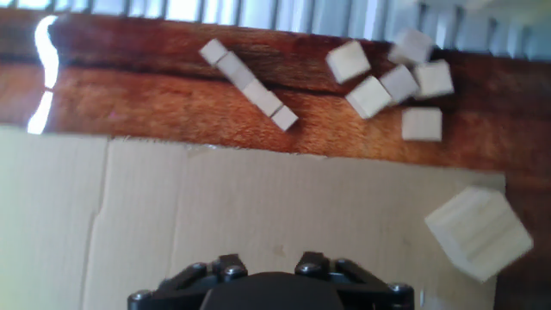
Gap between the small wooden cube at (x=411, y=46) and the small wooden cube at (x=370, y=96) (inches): 1
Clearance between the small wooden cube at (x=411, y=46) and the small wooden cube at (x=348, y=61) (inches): 1
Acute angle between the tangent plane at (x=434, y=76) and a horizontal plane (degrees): 2
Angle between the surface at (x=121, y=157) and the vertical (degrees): 88
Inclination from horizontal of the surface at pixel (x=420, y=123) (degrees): 7
